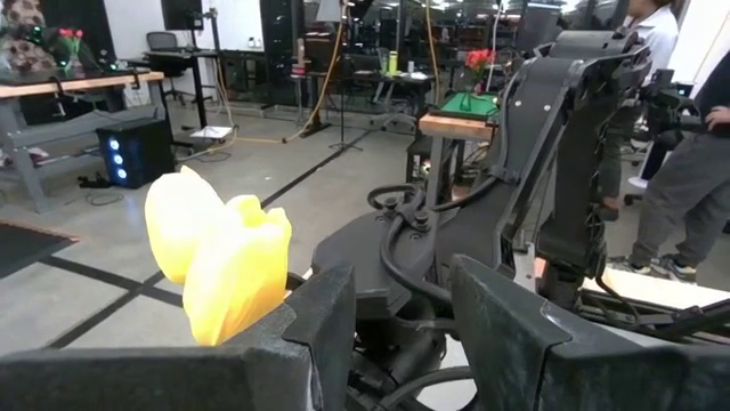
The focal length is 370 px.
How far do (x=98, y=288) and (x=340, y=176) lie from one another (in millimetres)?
1975

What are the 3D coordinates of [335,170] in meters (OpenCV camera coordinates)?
(-0.308, -0.361, 3.468)

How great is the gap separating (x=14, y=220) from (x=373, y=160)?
2.85m

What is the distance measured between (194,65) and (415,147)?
104.33 inches

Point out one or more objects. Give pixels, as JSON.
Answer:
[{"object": "tulip heads", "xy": [222, 257]}]

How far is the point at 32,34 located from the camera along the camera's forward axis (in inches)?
105.67

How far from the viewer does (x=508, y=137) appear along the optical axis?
11.19 inches

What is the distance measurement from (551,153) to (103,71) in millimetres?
3741

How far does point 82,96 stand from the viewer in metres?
2.99

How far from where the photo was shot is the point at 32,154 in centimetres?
275.1

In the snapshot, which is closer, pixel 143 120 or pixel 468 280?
pixel 468 280

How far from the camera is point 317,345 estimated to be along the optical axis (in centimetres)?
6.2

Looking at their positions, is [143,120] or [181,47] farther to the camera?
[181,47]

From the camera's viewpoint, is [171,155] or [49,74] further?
[171,155]

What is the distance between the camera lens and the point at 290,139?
4.34 meters

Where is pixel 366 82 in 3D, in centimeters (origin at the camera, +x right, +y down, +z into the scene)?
(-2.6, -152.8, 446.7)

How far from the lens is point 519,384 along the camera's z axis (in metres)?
0.07

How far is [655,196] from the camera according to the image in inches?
74.54
